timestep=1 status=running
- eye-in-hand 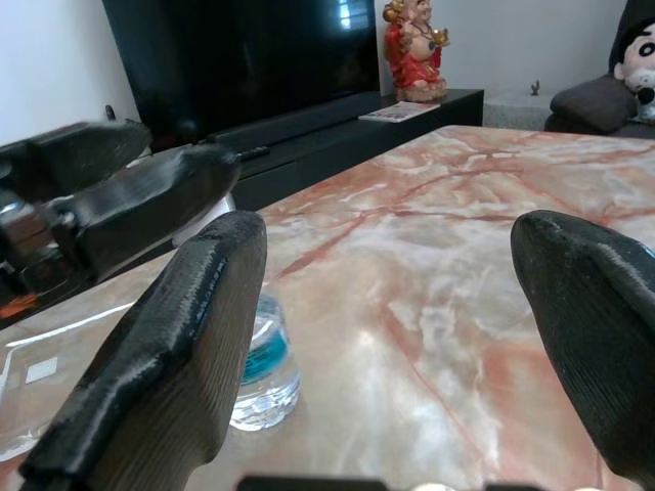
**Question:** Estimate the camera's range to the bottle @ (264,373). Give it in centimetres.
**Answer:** around 22.5cm

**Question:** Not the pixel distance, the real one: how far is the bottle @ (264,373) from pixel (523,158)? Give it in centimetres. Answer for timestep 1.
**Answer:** around 51.3cm

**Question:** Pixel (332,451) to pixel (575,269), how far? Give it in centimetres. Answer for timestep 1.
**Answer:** around 19.0cm

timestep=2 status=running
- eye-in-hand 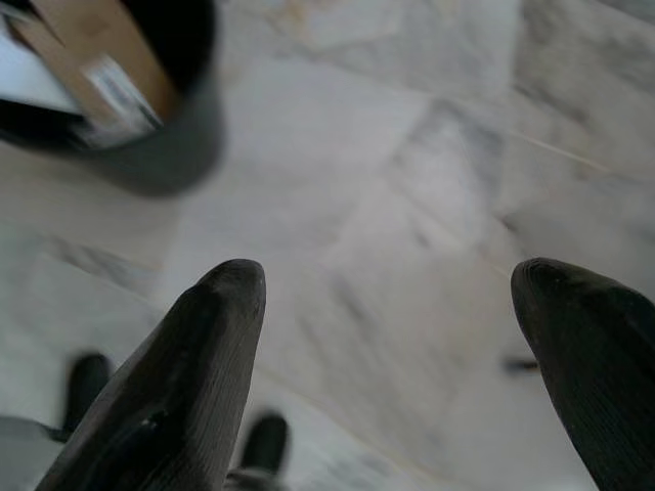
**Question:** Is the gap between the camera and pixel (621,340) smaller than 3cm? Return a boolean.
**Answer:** false

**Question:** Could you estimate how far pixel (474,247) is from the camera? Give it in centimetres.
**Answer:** around 75.8cm

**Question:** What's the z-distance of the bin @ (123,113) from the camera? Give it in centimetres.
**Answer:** around 55.8cm

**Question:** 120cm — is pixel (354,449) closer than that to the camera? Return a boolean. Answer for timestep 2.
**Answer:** true

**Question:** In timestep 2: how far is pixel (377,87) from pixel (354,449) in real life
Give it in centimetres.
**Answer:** around 64.9cm

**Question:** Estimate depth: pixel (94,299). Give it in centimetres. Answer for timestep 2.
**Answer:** around 67.7cm

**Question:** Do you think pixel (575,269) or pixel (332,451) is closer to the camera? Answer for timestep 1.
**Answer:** pixel (575,269)

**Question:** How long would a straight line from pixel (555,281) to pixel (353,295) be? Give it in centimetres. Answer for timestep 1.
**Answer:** around 26.8cm

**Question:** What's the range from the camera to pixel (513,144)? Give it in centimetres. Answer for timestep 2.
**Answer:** around 83.2cm

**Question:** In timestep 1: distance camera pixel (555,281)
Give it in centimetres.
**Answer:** around 8.1cm

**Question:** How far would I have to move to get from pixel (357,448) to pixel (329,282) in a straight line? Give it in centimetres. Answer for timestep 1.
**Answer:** around 16.3cm

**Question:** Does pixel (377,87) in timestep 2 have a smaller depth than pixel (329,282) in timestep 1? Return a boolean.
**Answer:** false

